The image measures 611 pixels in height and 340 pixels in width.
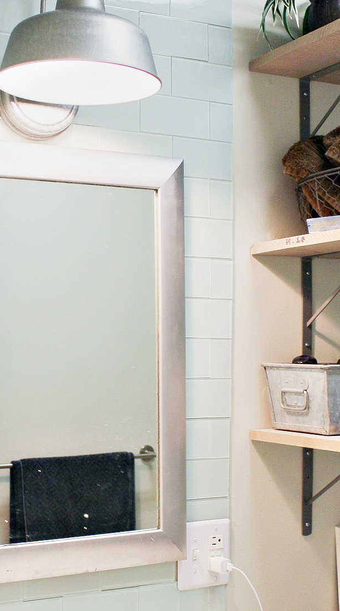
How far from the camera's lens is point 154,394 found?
5.02 ft

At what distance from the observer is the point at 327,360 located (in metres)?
1.77

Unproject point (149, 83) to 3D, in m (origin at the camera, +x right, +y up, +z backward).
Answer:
(-0.03, 0.37, -1.31)

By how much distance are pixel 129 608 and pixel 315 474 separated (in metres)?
0.51

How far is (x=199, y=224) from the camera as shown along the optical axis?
161 centimetres

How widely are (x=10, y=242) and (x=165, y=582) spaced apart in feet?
2.39

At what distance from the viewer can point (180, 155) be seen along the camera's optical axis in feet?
5.24

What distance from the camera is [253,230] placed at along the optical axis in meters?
1.69

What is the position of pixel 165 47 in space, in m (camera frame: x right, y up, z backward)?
(-0.01, 0.53, -1.60)

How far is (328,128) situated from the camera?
180cm

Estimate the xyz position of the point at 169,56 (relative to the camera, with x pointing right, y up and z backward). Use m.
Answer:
(0.00, 0.51, -1.60)

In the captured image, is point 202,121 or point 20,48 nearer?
point 20,48

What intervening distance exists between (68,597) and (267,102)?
1.10 metres

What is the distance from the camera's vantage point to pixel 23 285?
143cm

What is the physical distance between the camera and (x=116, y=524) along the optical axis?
4.83 ft

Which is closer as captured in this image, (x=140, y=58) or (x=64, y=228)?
(x=140, y=58)

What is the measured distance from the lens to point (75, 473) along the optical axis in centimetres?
145

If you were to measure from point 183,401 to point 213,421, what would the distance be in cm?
9

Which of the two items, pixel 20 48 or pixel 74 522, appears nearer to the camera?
pixel 20 48

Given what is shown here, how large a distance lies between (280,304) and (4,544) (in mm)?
763

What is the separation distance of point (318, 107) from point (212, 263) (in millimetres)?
472
